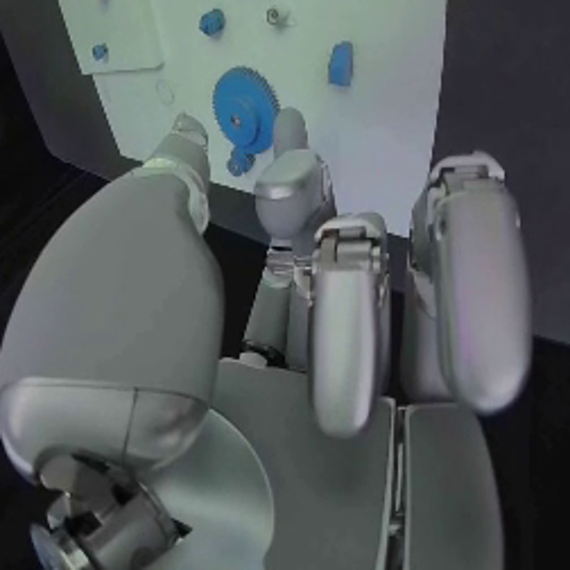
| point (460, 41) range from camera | 0.146 m |
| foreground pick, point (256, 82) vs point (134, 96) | point (256, 82) |
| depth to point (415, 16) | 0.147 m |
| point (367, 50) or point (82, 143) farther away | point (82, 143) |
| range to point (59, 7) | 0.240 m |
